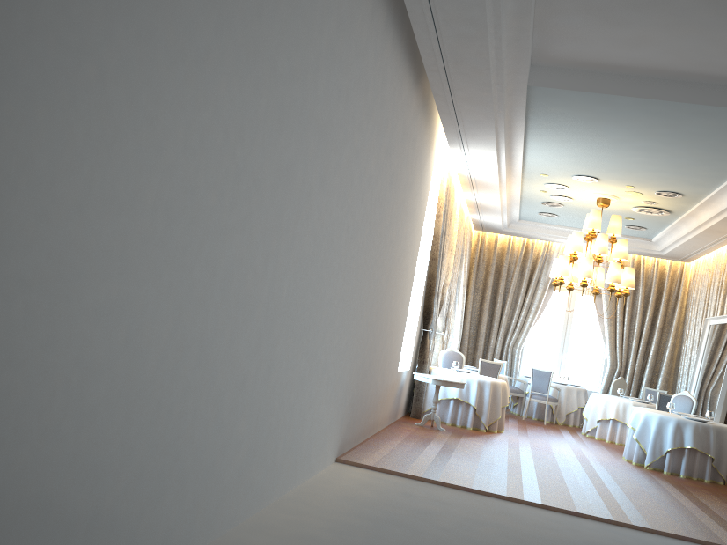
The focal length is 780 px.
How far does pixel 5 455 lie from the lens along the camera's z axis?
8.30 ft

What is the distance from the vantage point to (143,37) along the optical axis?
2904 mm

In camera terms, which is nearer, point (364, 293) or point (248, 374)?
point (248, 374)

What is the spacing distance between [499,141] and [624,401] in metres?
6.74

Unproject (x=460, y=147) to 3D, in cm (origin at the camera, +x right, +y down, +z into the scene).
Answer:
(138, -177, 1103)

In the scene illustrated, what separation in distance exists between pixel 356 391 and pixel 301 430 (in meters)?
2.15

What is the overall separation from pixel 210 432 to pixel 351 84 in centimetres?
301

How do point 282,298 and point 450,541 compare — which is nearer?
point 282,298

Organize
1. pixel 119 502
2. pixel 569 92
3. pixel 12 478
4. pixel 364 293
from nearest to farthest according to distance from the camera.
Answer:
pixel 12 478
pixel 119 502
pixel 364 293
pixel 569 92

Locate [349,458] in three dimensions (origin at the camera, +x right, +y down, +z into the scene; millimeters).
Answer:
(-141, 1898, 8051)

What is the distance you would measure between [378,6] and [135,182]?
4.03m

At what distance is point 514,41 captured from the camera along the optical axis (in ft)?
24.2

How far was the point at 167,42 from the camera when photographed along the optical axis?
3.10 metres

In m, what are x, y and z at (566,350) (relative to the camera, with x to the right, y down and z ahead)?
(4.85, 1.87, 18.81)

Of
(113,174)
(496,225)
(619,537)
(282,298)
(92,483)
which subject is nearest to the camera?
(113,174)

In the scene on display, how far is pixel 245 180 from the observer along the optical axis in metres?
4.18

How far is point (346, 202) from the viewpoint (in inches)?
257

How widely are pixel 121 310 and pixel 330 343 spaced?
12.5ft

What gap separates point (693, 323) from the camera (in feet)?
55.8

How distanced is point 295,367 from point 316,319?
20.6 inches

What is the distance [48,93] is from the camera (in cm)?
241

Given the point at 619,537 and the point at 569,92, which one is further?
the point at 569,92

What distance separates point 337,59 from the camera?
18.2ft
